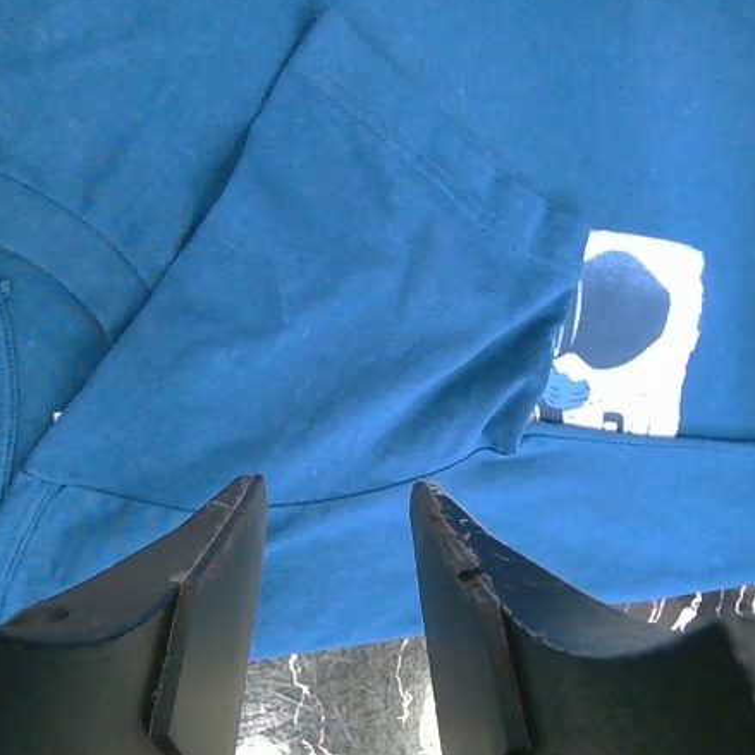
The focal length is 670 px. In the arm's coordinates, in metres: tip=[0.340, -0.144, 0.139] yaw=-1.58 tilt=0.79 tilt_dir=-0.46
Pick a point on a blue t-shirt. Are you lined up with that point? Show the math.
Blue t-shirt: at (540, 251)
Going straight down, the gripper lands at: (213, 407)
Gap right in the image ~ 0.149 m
Gap up in the image ~ 0.063 m
Image right, in the arm's axes = (cos(yaw), sin(yaw)) = (cos(-1.58), sin(-1.58)) = (-0.009, -1.000)
Image up, in the arm's axes = (-sin(yaw), cos(yaw)) = (1.000, -0.009)
Move = gap right * image right + gap up * image up = 0.149 * (-0.009, -1.000) + 0.063 * (1.000, -0.009) = (0.062, -0.150) m
Target = tip + move = (0.340, -0.144) + (0.062, -0.150) = (0.402, -0.294) m
Length of the move = sqrt(0.062**2 + (-0.150)**2) = 0.162 m
Lined up (within 0.02 m)? 0.162 >= 0.02, so no
